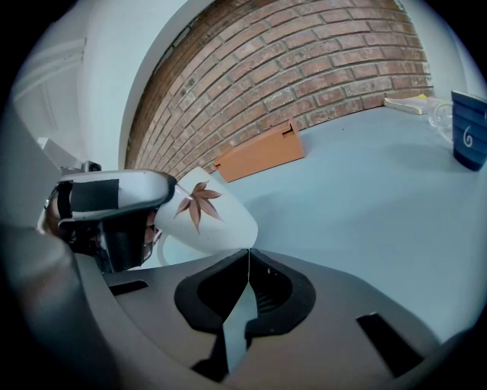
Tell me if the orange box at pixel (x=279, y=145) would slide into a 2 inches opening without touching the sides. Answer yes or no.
no
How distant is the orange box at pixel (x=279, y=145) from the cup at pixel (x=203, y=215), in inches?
8.2 inches
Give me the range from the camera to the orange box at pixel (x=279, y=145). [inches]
9.1 inches
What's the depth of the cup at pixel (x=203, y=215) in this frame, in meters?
0.105 meters
